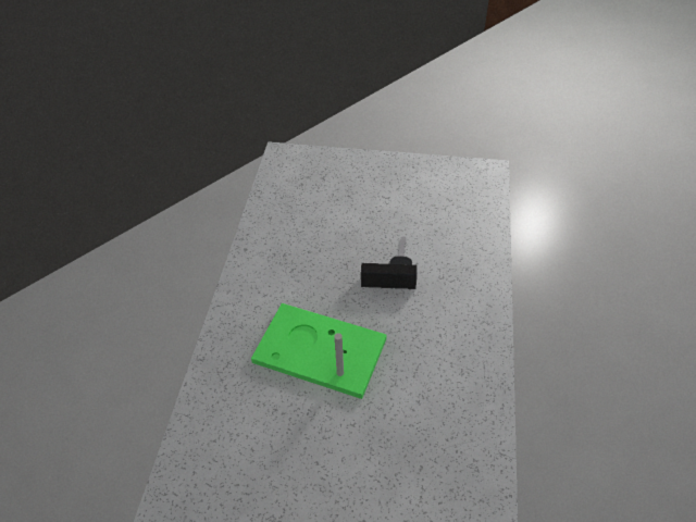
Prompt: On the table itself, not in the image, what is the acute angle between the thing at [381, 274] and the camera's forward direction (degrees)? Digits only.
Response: 85

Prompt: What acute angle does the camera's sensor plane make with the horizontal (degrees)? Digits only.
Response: 41

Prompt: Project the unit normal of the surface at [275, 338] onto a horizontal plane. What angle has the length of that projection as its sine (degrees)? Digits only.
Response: 0

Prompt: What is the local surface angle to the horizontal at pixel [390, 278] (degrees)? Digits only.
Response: 88

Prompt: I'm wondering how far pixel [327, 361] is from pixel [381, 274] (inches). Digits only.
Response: 5

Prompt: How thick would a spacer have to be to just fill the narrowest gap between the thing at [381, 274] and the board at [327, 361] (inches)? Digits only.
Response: 2

